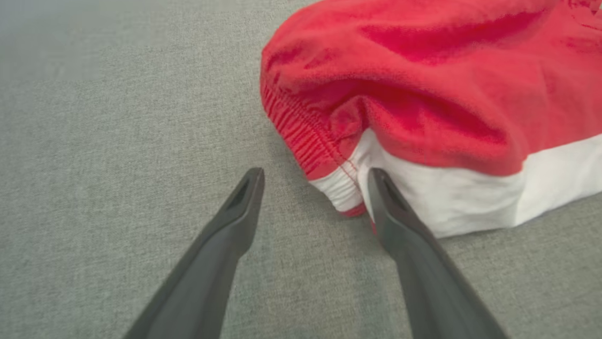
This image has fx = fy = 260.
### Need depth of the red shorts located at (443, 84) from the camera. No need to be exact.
3 inches

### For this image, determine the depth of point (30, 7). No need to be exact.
11 inches

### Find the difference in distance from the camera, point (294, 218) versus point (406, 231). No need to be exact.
2 inches

